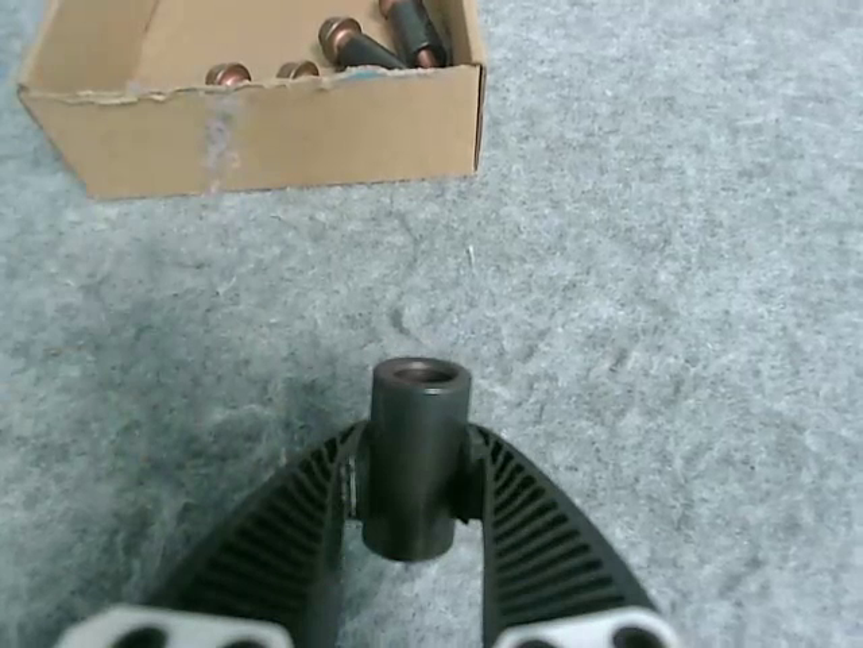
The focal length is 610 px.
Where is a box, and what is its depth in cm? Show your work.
Location: (258, 128)
Opposite edges: (20, 99), (483, 99)
Apparent size = 483 - 20 = 463 px
True size ≈ 15.0 cm
Depth = focal length · true size / apparent size = 610 · 15.0 / 463 = 19.8 cm
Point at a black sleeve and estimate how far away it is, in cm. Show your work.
Location: (414, 452)
Opposite edges: (391, 558), (433, 358)
Apparent size = √((433 - 391)² + (558 - 358)²) = 204 px
True size ≈ 3.9 cm
Depth = focal length · true size / apparent size = 610 · 3.9 / 204 = 11.7 cm
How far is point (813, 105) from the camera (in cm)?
26.5
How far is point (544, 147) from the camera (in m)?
0.251
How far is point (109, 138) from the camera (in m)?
0.209
